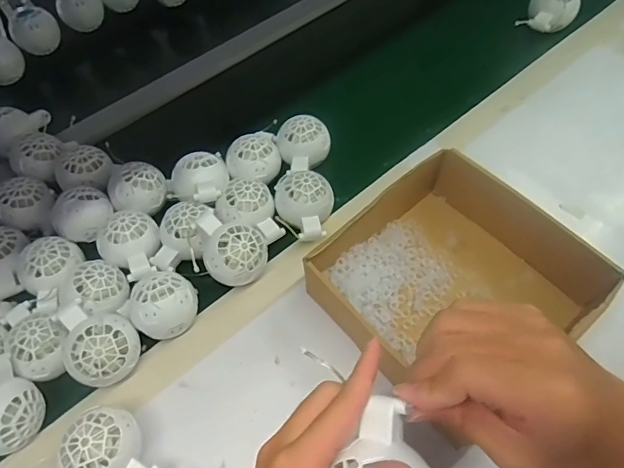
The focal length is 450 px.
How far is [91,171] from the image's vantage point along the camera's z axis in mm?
512

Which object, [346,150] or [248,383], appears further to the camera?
[346,150]

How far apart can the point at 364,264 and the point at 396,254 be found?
3.8 cm

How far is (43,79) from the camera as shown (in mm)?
724

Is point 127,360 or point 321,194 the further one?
point 321,194

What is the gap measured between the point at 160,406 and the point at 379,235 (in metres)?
0.274

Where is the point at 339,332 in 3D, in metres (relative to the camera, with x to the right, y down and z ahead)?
(0.026, 0.096, 0.445)

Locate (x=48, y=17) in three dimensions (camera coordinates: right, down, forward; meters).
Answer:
(-0.376, -0.308, 0.636)

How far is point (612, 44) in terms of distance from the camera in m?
0.621

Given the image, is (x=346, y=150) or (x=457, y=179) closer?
(x=457, y=179)

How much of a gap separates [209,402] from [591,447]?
0.305 meters

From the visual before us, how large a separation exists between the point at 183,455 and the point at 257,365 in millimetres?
98

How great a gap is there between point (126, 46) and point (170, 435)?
0.656 meters

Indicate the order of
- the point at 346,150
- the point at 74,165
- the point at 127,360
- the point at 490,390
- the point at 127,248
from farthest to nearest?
the point at 346,150, the point at 74,165, the point at 127,248, the point at 127,360, the point at 490,390

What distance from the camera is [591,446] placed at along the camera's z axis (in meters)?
0.230

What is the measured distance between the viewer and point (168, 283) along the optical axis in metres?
0.422

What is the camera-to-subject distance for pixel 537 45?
64.0 centimetres

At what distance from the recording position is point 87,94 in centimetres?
71.9

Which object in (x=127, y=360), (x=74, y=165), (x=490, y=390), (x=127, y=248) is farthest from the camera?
(x=74, y=165)

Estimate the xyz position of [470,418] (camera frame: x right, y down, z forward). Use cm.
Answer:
(8.4, 9.8, 24.5)

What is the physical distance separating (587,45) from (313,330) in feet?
1.738

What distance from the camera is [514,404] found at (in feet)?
0.717

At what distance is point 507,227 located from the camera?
0.471 metres
